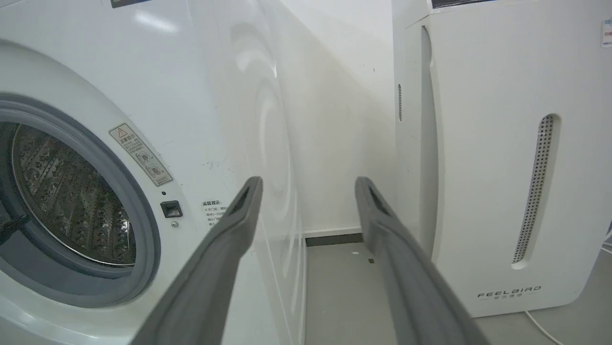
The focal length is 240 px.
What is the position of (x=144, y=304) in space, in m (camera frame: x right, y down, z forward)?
(-0.258, 0.215, 0.370)

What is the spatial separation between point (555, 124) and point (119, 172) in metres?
0.66

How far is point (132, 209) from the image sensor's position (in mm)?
296

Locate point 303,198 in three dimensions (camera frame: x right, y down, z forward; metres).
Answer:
(-0.004, 0.093, 0.842)

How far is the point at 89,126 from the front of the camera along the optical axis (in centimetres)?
26.4

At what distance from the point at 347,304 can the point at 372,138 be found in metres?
0.51

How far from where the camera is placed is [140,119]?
237mm

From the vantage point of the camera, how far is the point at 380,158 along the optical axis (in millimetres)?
780

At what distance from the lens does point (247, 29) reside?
0.39m

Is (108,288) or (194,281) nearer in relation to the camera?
(194,281)

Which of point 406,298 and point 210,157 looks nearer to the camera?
point 406,298

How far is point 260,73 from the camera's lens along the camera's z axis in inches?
17.49

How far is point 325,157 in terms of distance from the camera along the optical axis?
0.79 m

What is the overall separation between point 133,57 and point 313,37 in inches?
22.25

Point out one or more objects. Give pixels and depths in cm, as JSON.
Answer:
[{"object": "white FEELBIRD appliance", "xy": [502, 168], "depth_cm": 40.0}, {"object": "washing machine", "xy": [215, 120], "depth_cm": 23.4}]

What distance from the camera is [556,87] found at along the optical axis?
0.35 meters

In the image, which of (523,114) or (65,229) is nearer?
(523,114)

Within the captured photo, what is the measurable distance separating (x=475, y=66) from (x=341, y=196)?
1.831ft
